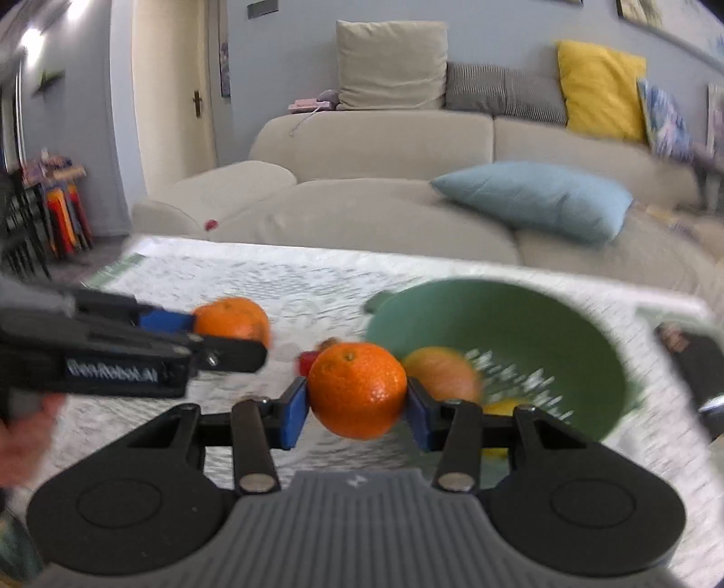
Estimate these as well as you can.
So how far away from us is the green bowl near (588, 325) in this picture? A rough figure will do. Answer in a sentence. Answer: The camera's distance to the green bowl near (588, 325) comes out to 24 cm.
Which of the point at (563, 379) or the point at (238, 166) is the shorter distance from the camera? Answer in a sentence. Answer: Comparing the point at (563, 379) and the point at (238, 166), the smaller distance from the camera belongs to the point at (563, 379).
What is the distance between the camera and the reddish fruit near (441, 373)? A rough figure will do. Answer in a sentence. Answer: The scene depth at the reddish fruit near (441, 373) is 23 cm.
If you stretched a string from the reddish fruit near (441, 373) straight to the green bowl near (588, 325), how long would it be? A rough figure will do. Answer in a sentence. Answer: Going straight from the reddish fruit near (441, 373) to the green bowl near (588, 325) covers 14 cm.
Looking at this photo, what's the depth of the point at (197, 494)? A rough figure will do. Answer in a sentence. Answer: The distance from the camera to the point at (197, 494) is 5 cm.
